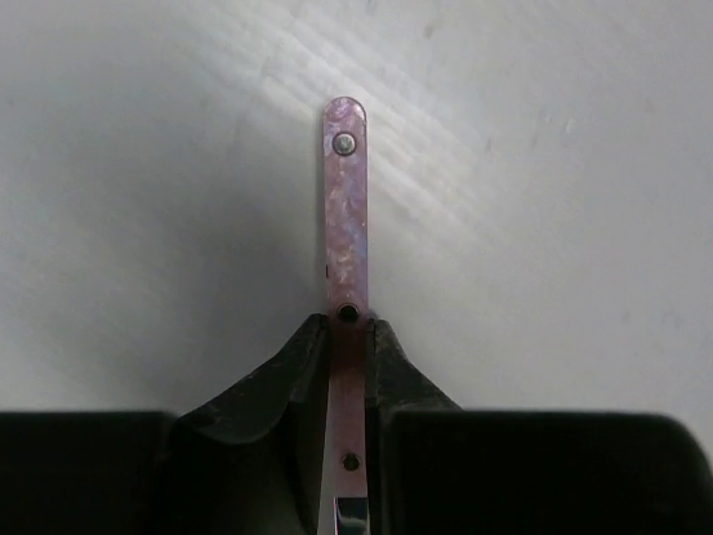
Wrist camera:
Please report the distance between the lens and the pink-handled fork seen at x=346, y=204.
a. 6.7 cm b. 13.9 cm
b. 13.9 cm

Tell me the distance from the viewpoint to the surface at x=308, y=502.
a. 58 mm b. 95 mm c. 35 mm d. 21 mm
b. 95 mm

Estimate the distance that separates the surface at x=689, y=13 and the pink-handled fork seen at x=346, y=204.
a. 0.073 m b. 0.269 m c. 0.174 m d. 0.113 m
d. 0.113 m

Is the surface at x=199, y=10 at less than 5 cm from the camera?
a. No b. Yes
a. No

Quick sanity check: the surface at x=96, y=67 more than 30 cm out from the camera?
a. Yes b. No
b. No

